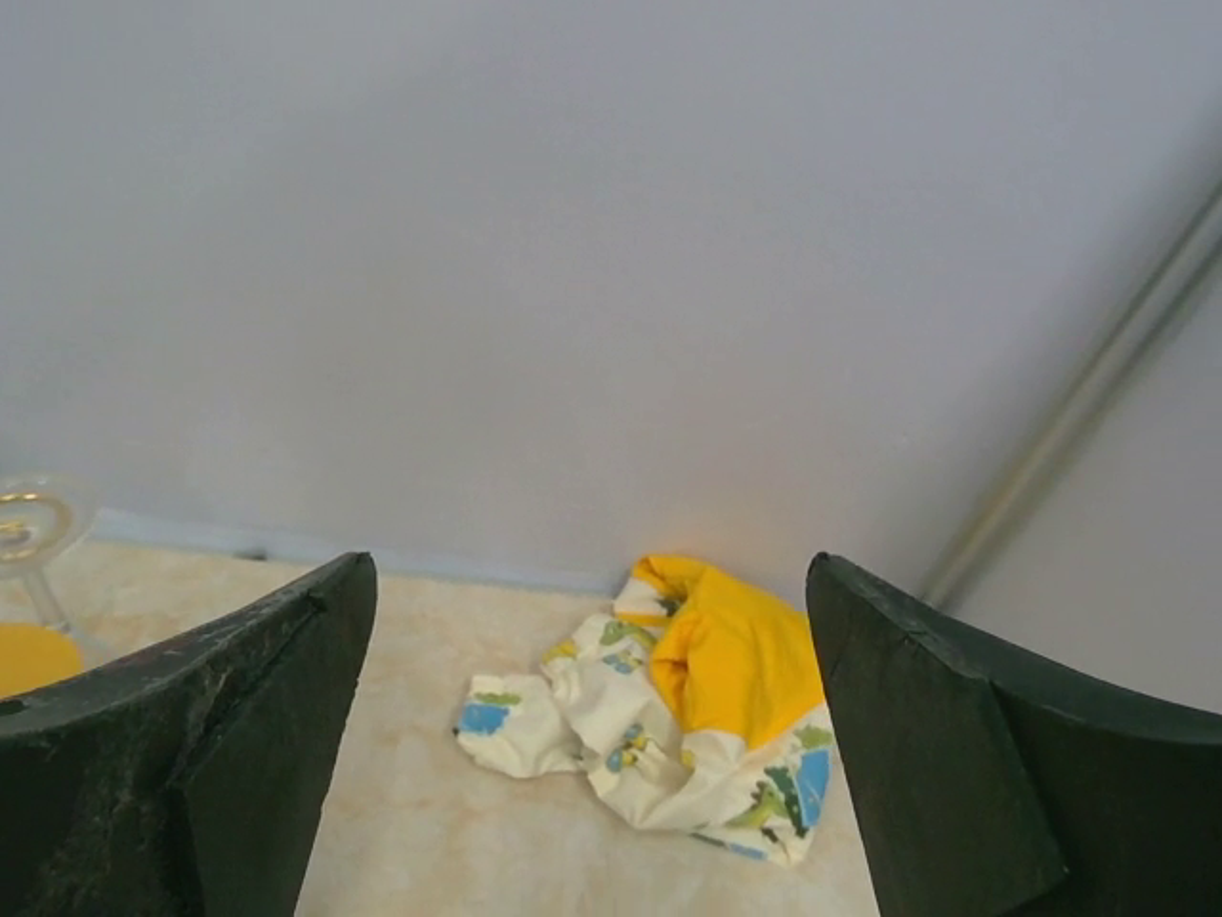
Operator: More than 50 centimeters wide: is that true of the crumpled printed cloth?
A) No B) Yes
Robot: A
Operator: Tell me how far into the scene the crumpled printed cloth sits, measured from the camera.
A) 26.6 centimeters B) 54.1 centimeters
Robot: B
